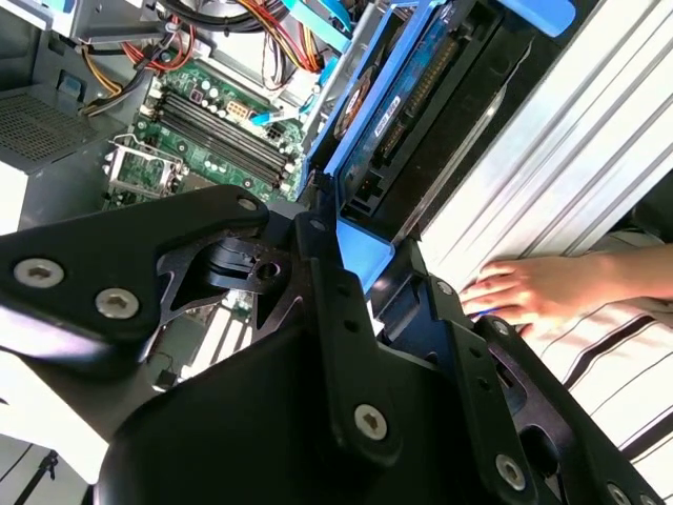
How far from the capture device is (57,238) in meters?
0.072

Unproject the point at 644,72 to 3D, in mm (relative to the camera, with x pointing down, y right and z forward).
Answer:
(-166, 288, 384)

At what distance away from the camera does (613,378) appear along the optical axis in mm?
452

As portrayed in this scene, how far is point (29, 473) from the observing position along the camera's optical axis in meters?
1.258

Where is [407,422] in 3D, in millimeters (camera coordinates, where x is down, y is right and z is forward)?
(31, 13, 75)

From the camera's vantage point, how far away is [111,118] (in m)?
0.425

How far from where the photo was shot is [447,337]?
9.8 centimetres

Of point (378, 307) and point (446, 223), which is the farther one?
point (446, 223)

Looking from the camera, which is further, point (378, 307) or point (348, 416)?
point (378, 307)

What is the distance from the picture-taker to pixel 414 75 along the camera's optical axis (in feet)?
0.428

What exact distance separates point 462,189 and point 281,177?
0.195 meters

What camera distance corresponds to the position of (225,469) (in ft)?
0.180

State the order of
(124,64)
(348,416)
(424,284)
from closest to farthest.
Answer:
(348,416) < (424,284) < (124,64)

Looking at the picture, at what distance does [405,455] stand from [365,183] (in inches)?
3.72

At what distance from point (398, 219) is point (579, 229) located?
404 millimetres

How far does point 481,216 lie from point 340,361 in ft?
1.406

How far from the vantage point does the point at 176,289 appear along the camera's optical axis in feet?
0.312
